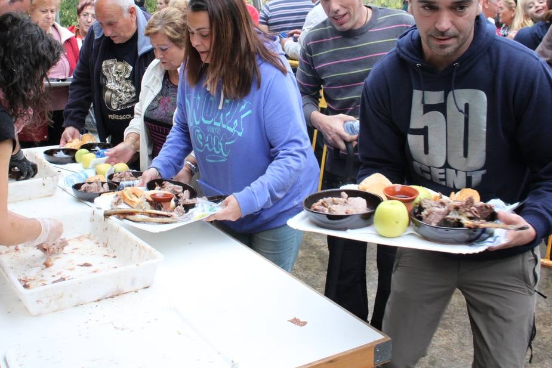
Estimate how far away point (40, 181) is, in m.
2.984
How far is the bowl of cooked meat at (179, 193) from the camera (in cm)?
253.3
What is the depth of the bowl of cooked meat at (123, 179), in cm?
290.2
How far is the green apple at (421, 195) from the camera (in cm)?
186.7
